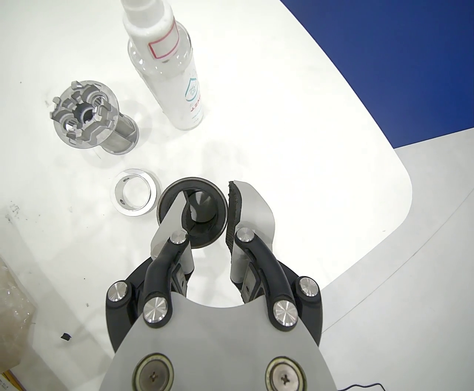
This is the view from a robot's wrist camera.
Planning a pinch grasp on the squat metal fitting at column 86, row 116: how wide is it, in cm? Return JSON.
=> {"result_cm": 5.4}
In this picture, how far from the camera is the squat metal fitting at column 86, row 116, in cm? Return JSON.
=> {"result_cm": 14.8}
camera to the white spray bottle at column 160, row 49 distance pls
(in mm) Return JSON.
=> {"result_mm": 94}
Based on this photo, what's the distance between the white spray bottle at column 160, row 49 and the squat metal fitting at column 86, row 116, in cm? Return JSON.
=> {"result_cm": 10.0}
